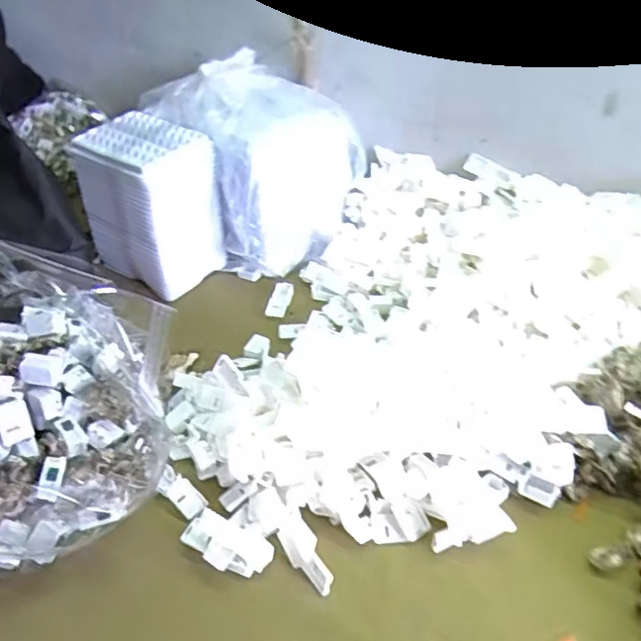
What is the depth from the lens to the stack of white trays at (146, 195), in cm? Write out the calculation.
Edge pixels: (160, 118), (161, 299)
Real size across the view ~ 20.1 cm
Size in pixels = sqrt((161 - 160)**2 + (299 - 118)**2) = 181 px
Focal length ~ 590 px
Distance = focal length * real size / size in pixels = 590 * 20.1 / 181 = 65.5 cm
